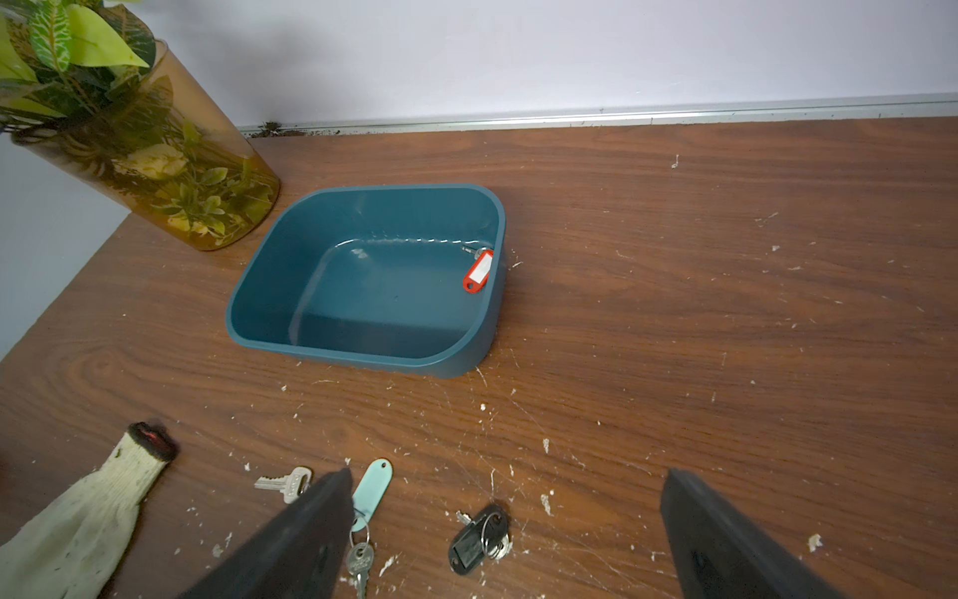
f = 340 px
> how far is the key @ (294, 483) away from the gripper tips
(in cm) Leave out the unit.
27.7
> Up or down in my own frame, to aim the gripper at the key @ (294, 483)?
down
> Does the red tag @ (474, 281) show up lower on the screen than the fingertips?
no
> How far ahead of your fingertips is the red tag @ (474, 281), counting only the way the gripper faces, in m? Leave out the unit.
0.247
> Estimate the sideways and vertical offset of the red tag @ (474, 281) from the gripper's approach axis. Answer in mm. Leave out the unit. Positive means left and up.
[+19, -48]
